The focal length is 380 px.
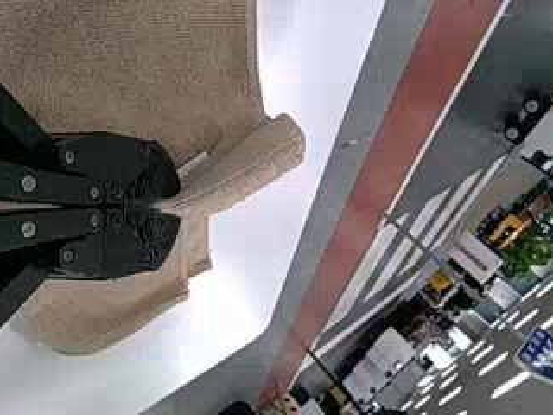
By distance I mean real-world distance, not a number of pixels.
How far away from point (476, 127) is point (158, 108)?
13.403 feet

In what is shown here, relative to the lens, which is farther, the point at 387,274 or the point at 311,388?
the point at 311,388

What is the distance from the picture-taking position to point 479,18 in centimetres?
222.1

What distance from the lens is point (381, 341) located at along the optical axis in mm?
8005

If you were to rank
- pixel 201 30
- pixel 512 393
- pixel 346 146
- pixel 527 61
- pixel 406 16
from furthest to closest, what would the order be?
1. pixel 512 393
2. pixel 527 61
3. pixel 346 146
4. pixel 406 16
5. pixel 201 30

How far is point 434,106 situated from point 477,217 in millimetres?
6039

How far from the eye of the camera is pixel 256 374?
14.443 ft

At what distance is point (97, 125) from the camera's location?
0.899 ft

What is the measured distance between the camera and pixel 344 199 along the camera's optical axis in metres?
2.706

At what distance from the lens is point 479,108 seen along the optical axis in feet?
11.003

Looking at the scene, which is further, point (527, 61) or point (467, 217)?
point (467, 217)

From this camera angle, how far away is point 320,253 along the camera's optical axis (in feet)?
10.245

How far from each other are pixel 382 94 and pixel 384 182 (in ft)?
3.594

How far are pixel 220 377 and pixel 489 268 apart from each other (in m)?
5.440

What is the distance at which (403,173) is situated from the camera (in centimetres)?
317.9

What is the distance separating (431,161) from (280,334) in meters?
2.344

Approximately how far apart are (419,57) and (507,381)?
763.8 centimetres

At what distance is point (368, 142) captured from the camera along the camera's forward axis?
2.347 meters

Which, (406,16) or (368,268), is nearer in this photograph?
(406,16)

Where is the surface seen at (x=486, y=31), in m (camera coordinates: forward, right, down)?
(2.394, 1.418, -1.188)

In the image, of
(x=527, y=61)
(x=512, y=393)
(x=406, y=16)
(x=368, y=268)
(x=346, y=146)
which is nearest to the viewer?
(x=406, y=16)

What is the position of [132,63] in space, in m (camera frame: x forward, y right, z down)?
(0.257, -0.096, -0.097)

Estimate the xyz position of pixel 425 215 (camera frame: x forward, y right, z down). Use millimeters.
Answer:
(4724, 1947, 101)
